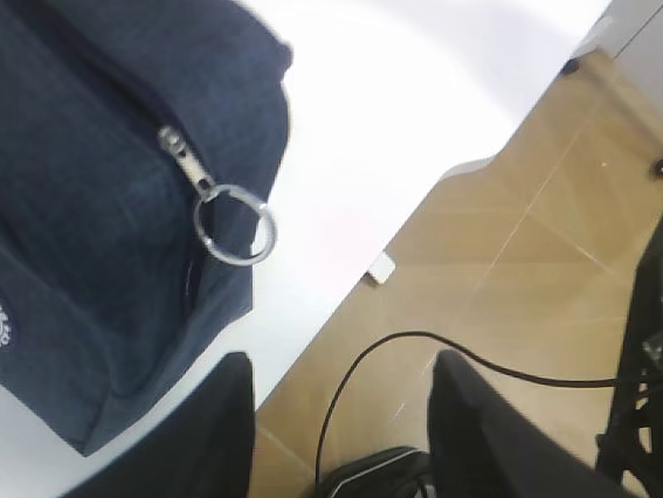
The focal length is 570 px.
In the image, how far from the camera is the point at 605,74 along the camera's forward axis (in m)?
1.711

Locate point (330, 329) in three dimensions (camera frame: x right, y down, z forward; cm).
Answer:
(-0.2, 15.3, 110.0)

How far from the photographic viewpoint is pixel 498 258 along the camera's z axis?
1.298m

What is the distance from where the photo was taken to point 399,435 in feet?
3.415

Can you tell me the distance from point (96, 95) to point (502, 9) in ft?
1.524

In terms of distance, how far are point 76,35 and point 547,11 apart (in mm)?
501

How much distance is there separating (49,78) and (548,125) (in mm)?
1555

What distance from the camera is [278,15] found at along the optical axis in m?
0.454

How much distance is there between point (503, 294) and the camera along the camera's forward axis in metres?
1.262

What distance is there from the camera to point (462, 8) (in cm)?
52.0

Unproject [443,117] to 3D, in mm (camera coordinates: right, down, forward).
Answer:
(89, -104, 455)

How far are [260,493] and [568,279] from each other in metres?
0.840

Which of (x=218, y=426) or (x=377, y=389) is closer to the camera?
(x=218, y=426)

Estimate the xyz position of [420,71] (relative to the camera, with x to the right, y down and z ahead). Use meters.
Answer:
(0.073, -0.145, 0.469)

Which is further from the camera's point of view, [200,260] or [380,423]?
[380,423]

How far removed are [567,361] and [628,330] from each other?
0.886m

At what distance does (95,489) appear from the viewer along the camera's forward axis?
0.072m

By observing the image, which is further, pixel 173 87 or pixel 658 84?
pixel 658 84

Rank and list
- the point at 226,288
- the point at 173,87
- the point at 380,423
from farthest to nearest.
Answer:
the point at 380,423
the point at 226,288
the point at 173,87

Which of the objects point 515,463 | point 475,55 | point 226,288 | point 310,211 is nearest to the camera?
point 515,463

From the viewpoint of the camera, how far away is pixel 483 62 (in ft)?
1.628

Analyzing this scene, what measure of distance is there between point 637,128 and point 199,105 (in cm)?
176.8

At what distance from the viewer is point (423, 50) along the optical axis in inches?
18.97
